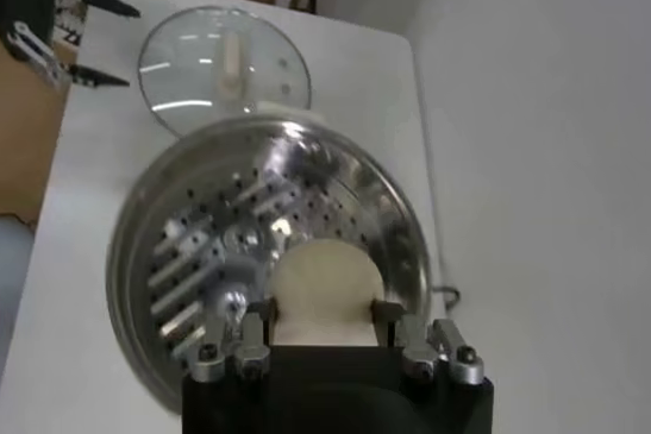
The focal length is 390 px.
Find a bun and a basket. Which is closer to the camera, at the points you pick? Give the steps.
Bun: pixel (325, 293), depth: about 22.3 cm
Basket: pixel (207, 270), depth: about 39.8 cm
Depths: 22.3 < 39.8
Answer: bun
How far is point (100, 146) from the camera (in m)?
0.555
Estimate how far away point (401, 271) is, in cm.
39.9
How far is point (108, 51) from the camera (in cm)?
60.6
